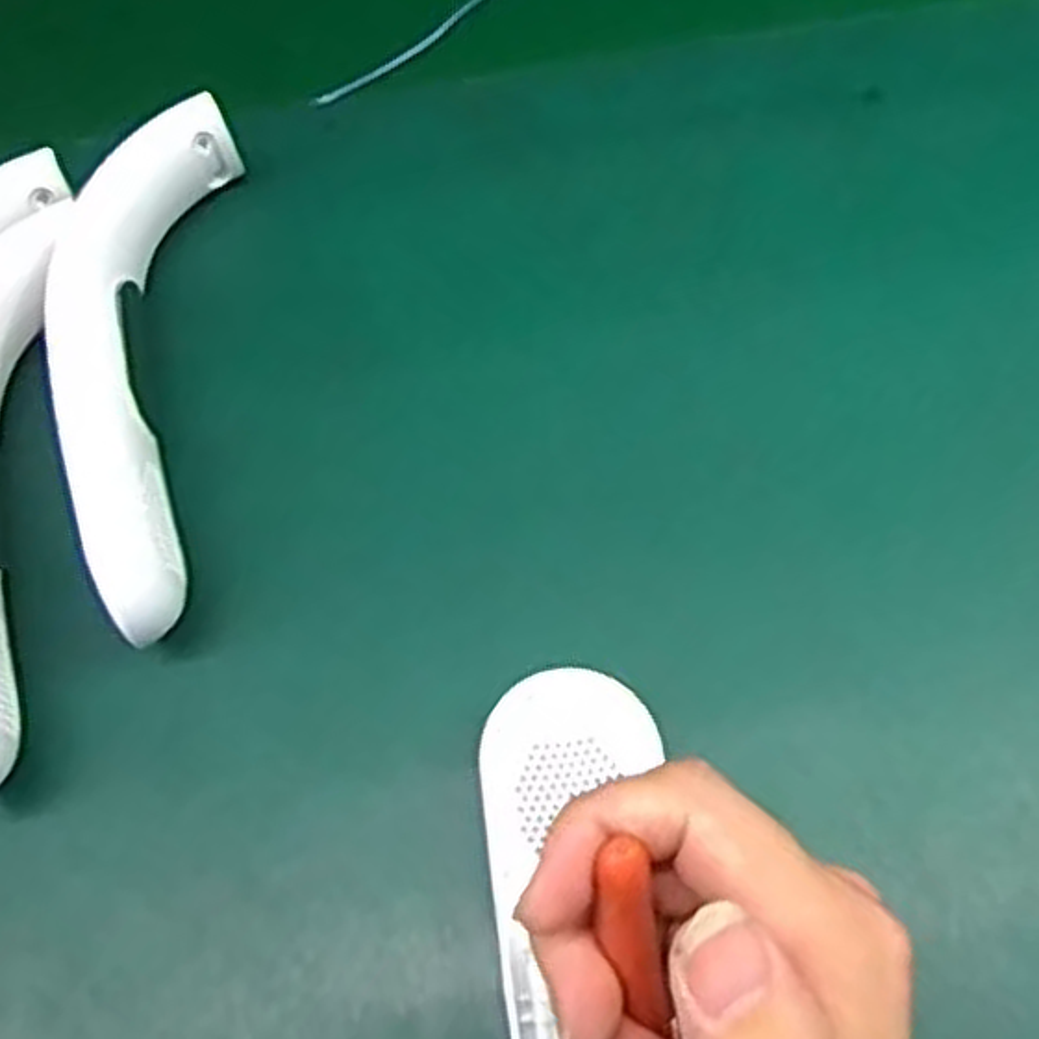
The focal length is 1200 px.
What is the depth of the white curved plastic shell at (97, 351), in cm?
40.6
